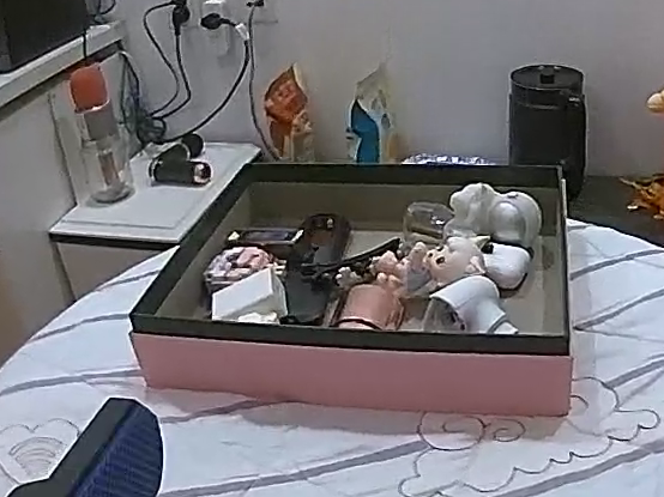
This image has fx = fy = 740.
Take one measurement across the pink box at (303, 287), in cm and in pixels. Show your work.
Physical span ≈ 30.1 cm
Opposite edges: (152, 285), (568, 292)
Span in the image = √((568 − 152)² + (292 − 285)²) = 416 px
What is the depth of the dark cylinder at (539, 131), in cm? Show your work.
Physical span ≈ 13.6 cm
Opposite edges: (509, 131), (585, 131)
Span in the image = 585 − 509 = 76 px
Depth = focal length × physical span ÷ span in the image = 740 × 13.6 ÷ 76 = 132.4 cm
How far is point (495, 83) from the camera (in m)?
1.385
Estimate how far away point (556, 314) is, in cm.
51.3
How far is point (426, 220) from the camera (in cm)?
58.1
